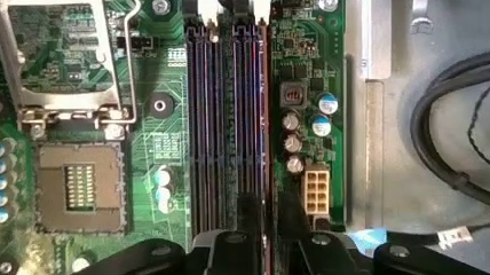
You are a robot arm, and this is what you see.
Query: In the real world, how wide is the silver processor socket (centimetres)? No need to be exact. Answer in JSON.
Result: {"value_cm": 4}
Query: How far does the camera sit from the ram (centimetres)? No need to be exact. Answer in JSON.
Result: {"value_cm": 19}
